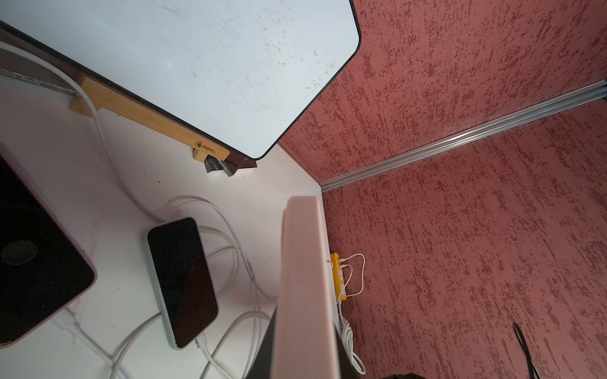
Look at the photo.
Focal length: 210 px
Pixel (135, 39) — depth?
Looks like 22.4 cm.
what depth is pixel (470, 208) at
Pixel (470, 208) sits about 72.3 cm away.
Is pixel (517, 27) or is pixel (213, 275) the farther one from the camera?
Pixel (517, 27), it's more distant.
